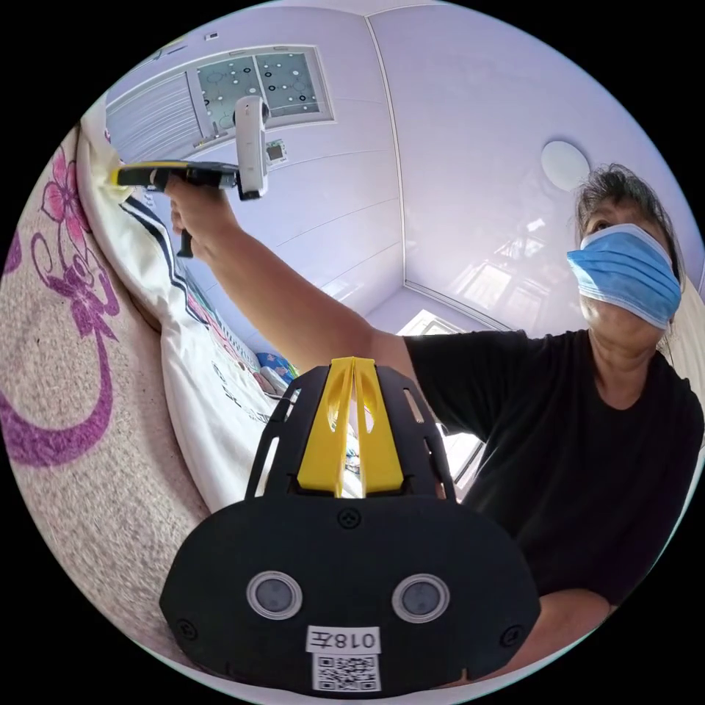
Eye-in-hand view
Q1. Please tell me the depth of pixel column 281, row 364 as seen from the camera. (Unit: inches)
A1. 75.8 in.

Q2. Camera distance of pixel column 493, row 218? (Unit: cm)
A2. 167.5 cm.

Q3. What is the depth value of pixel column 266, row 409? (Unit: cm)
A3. 59.9 cm.

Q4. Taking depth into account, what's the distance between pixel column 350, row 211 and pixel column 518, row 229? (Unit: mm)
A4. 1897 mm.

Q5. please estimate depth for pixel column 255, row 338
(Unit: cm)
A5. 199.0 cm.

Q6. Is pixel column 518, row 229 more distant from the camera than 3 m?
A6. No.

